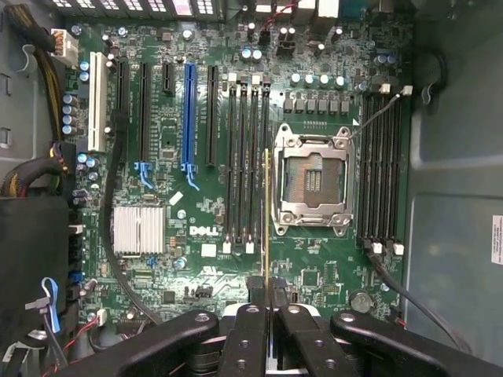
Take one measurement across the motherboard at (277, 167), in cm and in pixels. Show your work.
Physical span ≈ 30.5 cm
Opposite edges: (78, 171), (407, 166)
Span in pixels = √((407 - 78)² + (171 - 166)²) = 329 px
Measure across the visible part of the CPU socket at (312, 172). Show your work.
Physical span ≈ 8.3 cm
Opposite edges: (312, 225), (313, 135)
Span in pixels = √((313 - 312)² + (225 - 135)²) = 90 px
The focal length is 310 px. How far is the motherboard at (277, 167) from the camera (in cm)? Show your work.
Depth = focal length × physical span / span in pixels = 310 × 30.5 / 329 = 28.7 cm
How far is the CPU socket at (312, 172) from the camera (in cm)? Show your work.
Depth = focal length × physical span / span in pixels = 310 × 8.3 / 90 = 28.6 cm
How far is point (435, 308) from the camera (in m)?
0.250
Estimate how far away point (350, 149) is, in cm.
28.8
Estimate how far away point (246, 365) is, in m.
0.074
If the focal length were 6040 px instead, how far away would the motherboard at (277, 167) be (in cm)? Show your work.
Depth = focal length × physical span / span in pixels = 6040 × 30.5 / 329 = 559.9 cm
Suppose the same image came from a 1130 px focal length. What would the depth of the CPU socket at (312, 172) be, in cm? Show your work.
Depth = focal length × physical span / span in pixels = 1130 × 8.3 / 90 = 104.2 cm
